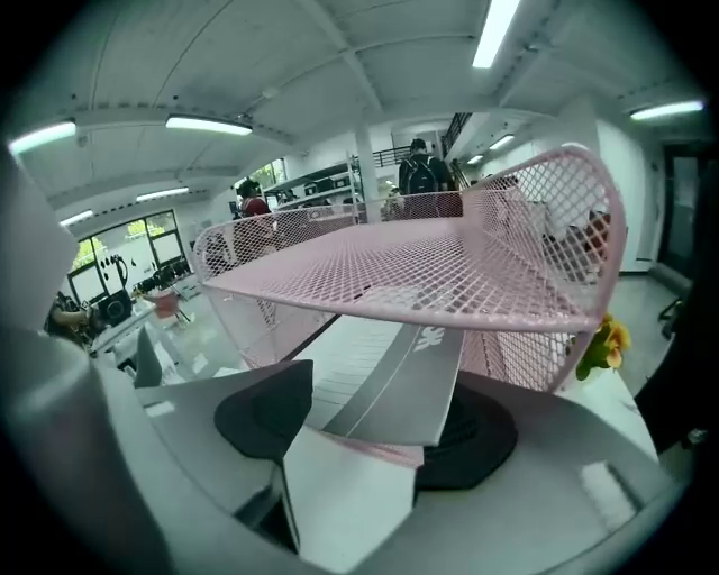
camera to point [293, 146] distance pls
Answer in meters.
2.920 meters
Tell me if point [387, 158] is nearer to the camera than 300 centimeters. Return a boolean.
False
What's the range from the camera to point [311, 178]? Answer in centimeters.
284.3 centimeters
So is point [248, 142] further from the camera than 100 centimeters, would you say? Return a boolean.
True
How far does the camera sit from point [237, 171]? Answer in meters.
3.384 meters
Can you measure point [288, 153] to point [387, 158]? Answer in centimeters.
623.5 centimeters
